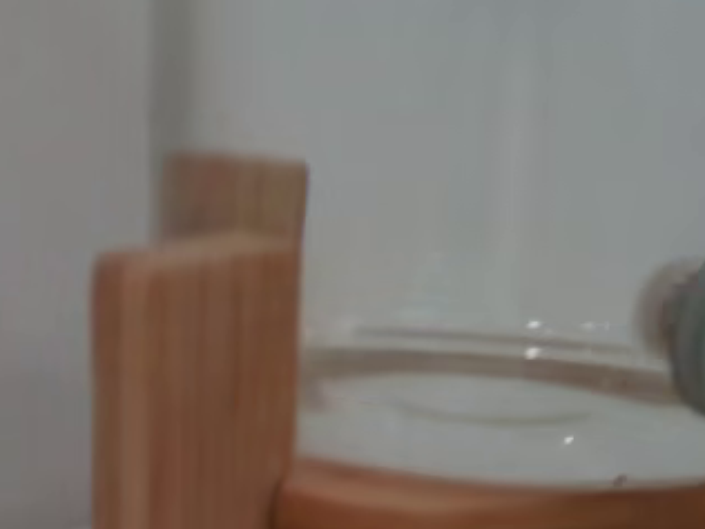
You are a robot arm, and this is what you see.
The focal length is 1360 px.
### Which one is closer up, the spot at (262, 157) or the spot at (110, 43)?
the spot at (262, 157)

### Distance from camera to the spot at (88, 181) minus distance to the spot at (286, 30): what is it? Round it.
23 cm

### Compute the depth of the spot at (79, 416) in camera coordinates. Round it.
47 cm

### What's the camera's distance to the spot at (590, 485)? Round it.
22 cm

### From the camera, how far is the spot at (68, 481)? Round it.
47 cm

